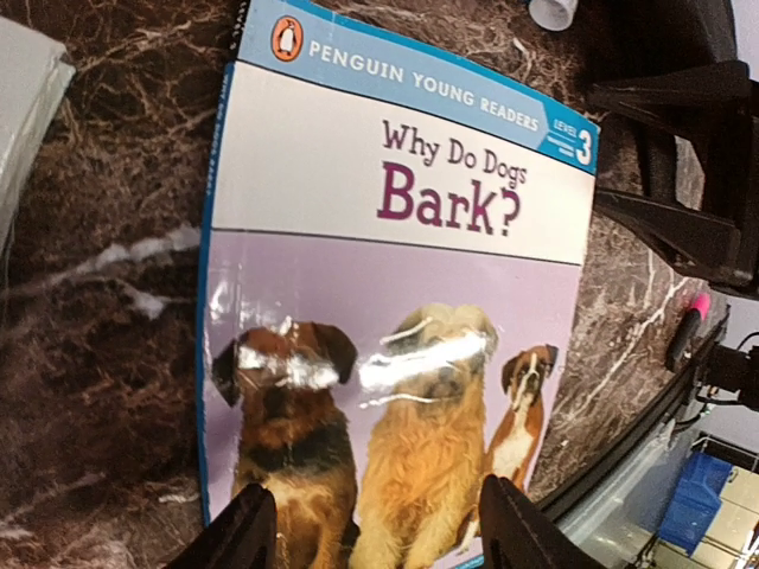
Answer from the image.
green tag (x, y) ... green tag not visible
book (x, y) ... (391,298)
